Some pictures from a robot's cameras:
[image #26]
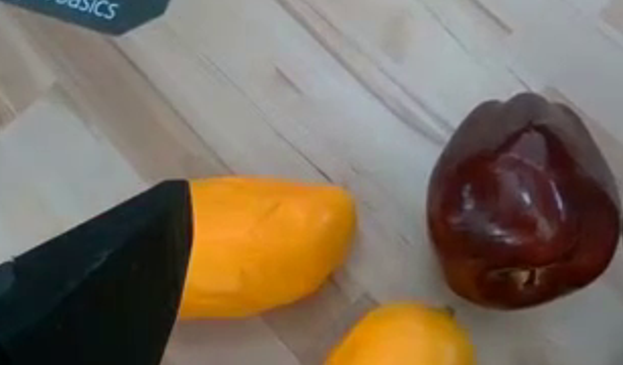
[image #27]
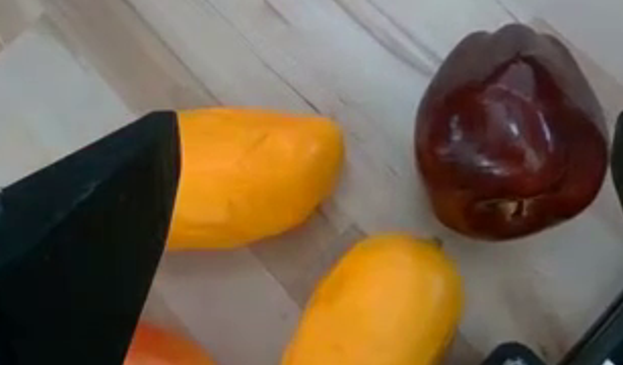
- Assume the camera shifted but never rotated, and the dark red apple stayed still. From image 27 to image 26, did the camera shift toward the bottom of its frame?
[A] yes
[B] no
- [B]
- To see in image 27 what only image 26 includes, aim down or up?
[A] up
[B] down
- [A]
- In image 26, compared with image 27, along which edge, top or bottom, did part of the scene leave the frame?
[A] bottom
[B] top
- [A]
